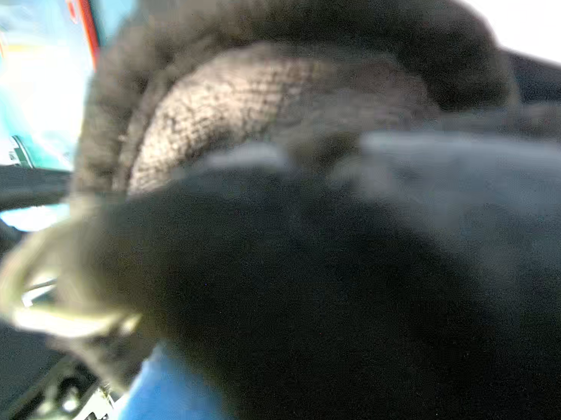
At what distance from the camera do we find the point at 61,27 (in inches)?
5.42

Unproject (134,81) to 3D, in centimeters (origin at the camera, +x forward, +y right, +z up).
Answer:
(5.5, -3.1, 2.6)

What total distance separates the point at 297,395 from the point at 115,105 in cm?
6.8

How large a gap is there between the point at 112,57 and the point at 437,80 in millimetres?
70

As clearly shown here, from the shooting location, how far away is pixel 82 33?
0.125m

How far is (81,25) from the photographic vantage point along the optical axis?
0.124 metres

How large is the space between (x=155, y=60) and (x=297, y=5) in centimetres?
3.1

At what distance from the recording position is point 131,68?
0.176 feet

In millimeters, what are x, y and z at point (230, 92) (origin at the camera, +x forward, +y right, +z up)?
(53, -10, 23)

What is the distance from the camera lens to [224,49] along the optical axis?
2.06 inches

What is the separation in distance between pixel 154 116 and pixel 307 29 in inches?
1.45

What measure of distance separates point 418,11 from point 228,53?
3.8 centimetres

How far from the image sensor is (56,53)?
0.153 meters

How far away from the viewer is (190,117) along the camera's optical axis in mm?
56

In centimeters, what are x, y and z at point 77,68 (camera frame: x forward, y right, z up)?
(14.3, -11.3, 7.3)

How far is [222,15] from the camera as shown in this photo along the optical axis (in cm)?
4.8

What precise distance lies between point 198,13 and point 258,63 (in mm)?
14

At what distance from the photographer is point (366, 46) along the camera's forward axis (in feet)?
0.168
